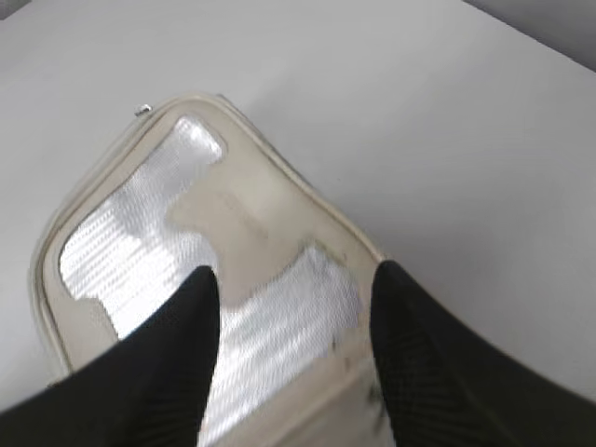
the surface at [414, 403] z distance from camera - 9 cm
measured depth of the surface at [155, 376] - 7 cm
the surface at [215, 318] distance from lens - 12 cm
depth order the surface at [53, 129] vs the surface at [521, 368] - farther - the surface at [53, 129]
